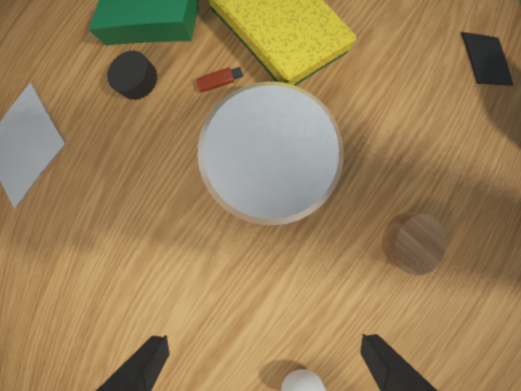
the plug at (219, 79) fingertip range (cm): 16.8
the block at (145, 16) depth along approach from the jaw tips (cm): 7.5
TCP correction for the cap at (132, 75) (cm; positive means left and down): (+8.8, -13.7)
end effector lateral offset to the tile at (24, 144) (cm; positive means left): +20.4
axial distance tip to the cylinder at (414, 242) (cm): 7.7
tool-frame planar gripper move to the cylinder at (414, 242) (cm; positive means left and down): (-10.0, -2.5)
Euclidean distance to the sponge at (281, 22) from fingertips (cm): 18.7
